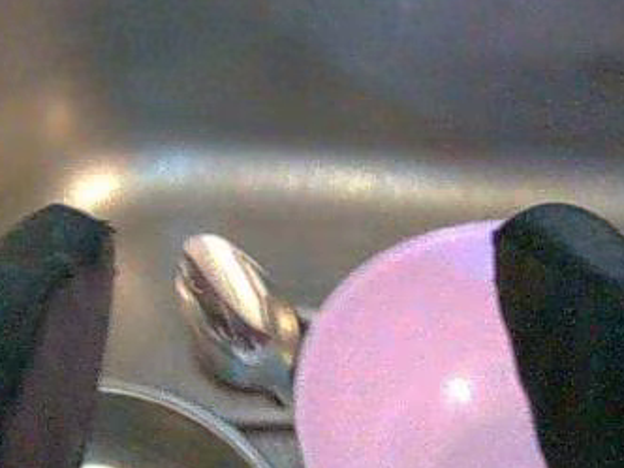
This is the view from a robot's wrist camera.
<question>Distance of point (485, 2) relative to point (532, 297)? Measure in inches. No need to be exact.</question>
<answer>8 inches</answer>
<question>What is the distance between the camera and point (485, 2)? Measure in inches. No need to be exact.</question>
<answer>11 inches</answer>
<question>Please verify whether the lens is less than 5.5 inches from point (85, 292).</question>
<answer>Yes</answer>
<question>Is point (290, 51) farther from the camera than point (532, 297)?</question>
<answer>Yes</answer>
